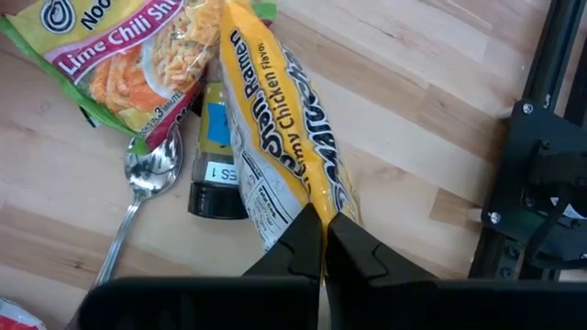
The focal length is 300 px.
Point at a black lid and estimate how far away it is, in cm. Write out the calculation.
Pixel: (215, 201)
Edges: (216, 218), (220, 187)
Apparent size = √((220 - 216)² + (218 - 187)²) = 31 px
Real size ≈ 2.0 cm
Distance = focal length × real size / apparent size = 300 × 2.0 / 31 = 19.4 cm
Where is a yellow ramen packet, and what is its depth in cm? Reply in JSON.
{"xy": [292, 175], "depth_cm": 11.2}
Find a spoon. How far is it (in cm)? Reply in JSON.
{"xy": [151, 170], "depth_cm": 20.1}
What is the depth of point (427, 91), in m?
0.277
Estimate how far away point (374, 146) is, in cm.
26.3
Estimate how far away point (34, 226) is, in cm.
20.4
